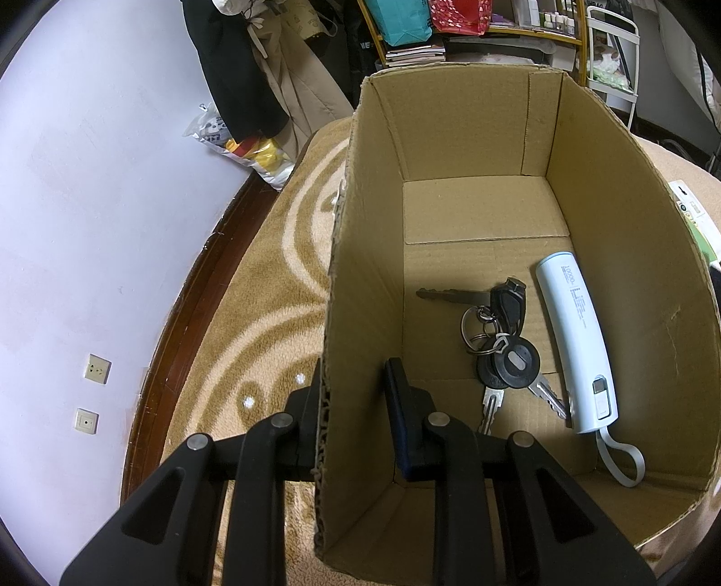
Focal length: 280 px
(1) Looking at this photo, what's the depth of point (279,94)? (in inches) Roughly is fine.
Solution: Approximately 28 inches
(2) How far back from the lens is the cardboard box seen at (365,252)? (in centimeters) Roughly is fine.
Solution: Approximately 11 centimeters
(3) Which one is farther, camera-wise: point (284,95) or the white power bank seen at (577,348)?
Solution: Point (284,95)
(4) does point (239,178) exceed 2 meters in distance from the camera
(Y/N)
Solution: N
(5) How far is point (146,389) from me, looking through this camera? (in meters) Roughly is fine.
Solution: Approximately 0.81 meters
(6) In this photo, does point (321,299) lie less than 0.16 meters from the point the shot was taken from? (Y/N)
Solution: N
